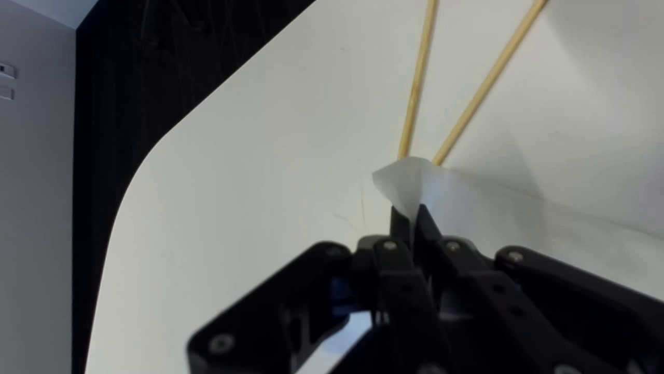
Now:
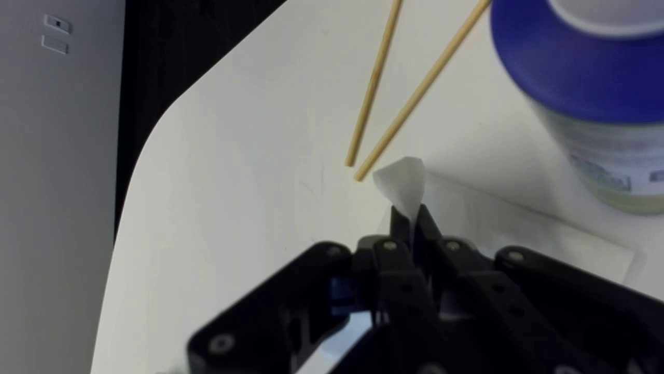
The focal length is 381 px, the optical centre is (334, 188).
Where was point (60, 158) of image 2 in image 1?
[8, 210]
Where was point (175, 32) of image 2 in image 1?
[132, 72]
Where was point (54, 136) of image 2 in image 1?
out of view
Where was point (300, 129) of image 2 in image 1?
[327, 155]
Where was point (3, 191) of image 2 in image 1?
out of view
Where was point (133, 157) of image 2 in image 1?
[91, 203]
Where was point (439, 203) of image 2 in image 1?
[518, 225]
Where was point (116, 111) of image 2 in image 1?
[69, 156]
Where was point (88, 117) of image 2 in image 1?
[39, 164]
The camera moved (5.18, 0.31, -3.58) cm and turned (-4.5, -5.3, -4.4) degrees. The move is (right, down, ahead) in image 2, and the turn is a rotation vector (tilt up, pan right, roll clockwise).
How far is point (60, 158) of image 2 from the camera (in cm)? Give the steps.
Match in image 1: (8, 210)
Lens distortion: small
Corrected for the turn = (8, 210) rotated by (4.5, 5.3, 4.4) degrees = (65, 158)
Shift in x = 65 - 60 = 5 px, too small to triangulate
Depth by eye ~ 226.4 cm
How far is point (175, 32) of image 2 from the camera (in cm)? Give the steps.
Match in image 1: (132, 72)
Lens distortion: small
Corrected for the turn = (132, 72) rotated by (4.5, 5.3, 4.4) degrees = (180, 30)
Shift in x = 180 - 175 = 5 px, too small to triangulate
Depth by eye ~ 235.6 cm
